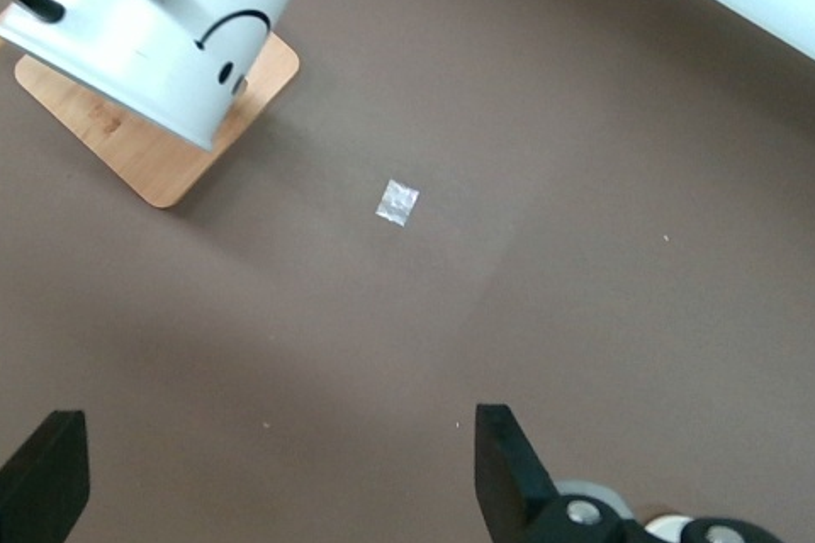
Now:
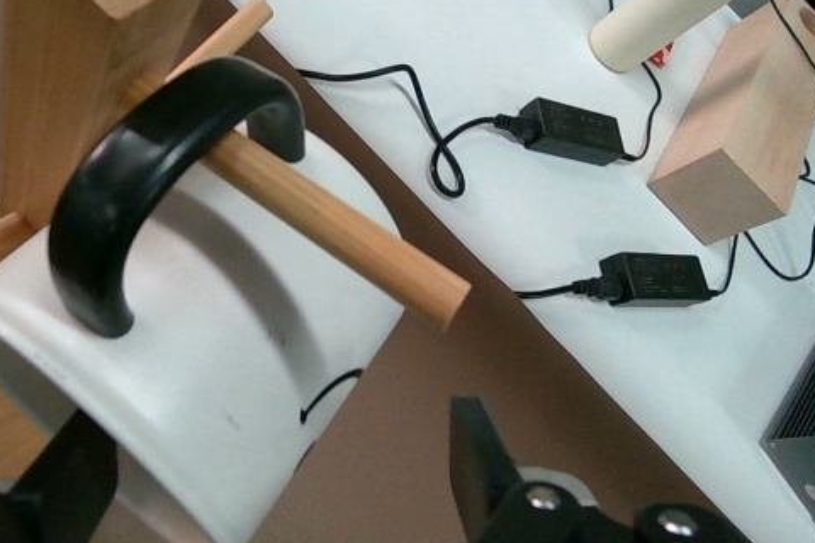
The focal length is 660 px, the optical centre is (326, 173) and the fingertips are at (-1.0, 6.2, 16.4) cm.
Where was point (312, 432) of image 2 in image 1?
[217, 55]
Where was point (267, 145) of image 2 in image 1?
out of view
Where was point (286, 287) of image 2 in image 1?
out of view
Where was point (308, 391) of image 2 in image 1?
[197, 29]
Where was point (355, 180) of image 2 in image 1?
out of view
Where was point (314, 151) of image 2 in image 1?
out of view
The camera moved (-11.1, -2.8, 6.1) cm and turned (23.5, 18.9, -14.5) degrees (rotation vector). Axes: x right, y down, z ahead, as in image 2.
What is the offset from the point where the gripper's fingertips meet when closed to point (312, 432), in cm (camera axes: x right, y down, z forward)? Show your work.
In image 1: (217, 55)
Lens distortion: small
Without the rotation = (217, 55) rotated by (-23.5, -18.9, 14.5) degrees = (-28, 274)
Shift in x = -28 − 312 = -340 px
Pixels from centre = -28 − 326 = -354 px
Depth = (focal length × move right − pixels from centre × move ahead) ÷ shift = (660 × (-11.1) − (-354) × 6.1) ÷ (-340) = (-7326 − (-2159.4)) ÷ (-340) = -5166.6 ÷ (-340) = 15.2 cm
Right of the camera = (x − centre x) × depth ÷ focal length = (312 − 326) × 15.2 ÷ 660 = -0.3 cm
Down from the camera = (y − centre y) × depth ÷ focal length = (432 − 173) × 15.2 ÷ 660 = 6.0 cm
From the fingertips = (right, down, depth) − fingertips = (-0.3, 6.0, 15.2) − (-1.0, 6.2, 16.4) = (0.7, -0.2, -1.2) cm
Between the fingers? yes
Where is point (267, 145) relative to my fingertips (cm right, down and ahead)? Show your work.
In image 1: out of view, so can't triangulate
Depth ≈ 15.3 cm
Right of the camera = (x − centre x) × depth ÷ focal length = (267 − 326) × 15.3 ÷ 660 = -1.4 cm
Down from the camera = (y − centre y) × depth ÷ focal length = (145 − 173) × 15.3 ÷ 660 = -0.6 cm
From the fingertips = (right, down, depth) − fingertips = (-1.4, -0.6, 15.3) − (-1.0, 6.2, 16.4) = (-0.4, -6.8, -1.1) cm
Between the fingers? no
